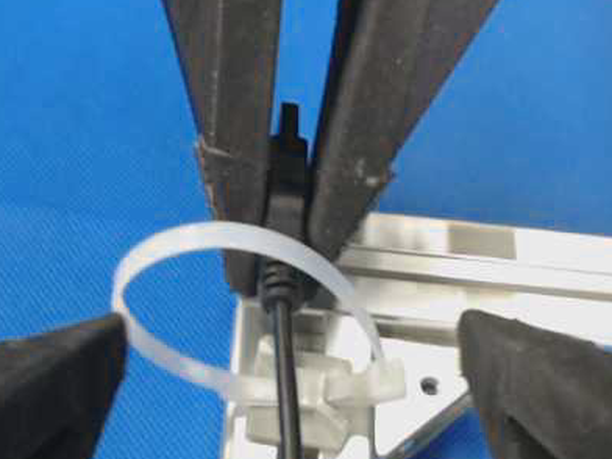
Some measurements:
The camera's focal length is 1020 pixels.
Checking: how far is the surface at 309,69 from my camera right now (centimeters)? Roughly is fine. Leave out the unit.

29

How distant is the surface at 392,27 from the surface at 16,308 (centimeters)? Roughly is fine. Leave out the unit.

13

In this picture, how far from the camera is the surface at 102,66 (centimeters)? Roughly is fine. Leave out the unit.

29

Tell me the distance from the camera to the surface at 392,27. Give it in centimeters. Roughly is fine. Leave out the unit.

14

